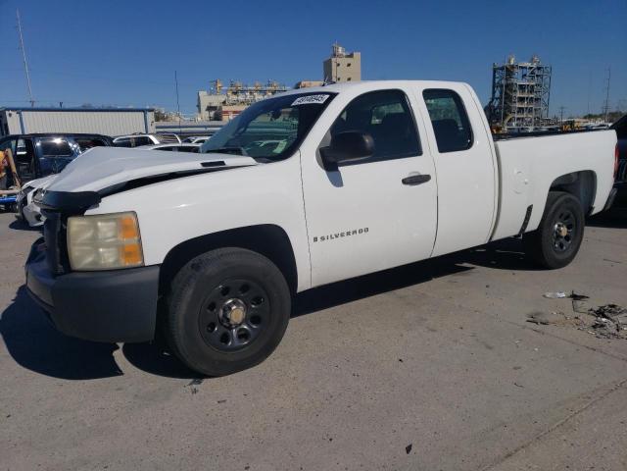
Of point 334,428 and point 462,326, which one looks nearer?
point 334,428

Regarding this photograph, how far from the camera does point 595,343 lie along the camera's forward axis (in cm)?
374

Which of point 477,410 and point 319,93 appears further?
point 319,93

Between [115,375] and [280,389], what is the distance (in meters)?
1.22

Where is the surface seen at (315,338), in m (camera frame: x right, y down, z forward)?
(0.02, 0.82, 3.98)

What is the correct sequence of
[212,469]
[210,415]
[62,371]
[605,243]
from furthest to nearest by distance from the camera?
[605,243], [62,371], [210,415], [212,469]

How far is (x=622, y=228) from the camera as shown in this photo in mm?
8039

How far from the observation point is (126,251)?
9.42 ft

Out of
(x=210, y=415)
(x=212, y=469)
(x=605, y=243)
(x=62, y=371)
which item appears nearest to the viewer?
(x=212, y=469)

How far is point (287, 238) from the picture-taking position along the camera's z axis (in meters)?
3.47

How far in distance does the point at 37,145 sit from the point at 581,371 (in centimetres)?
1223

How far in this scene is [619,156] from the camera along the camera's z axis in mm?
8125

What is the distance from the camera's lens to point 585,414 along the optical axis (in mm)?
2836

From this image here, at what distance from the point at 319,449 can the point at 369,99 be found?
2676 mm

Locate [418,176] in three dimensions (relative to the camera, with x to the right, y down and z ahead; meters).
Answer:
(0.86, -0.48, 4.05)

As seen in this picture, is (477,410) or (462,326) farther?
(462,326)

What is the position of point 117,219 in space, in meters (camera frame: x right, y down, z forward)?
(-1.12, -0.09, 2.83)

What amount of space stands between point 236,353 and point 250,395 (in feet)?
1.02

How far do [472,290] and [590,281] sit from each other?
134 centimetres

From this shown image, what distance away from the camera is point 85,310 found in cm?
287

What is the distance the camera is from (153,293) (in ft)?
9.64

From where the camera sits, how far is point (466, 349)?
370 centimetres

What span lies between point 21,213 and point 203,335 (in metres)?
8.58
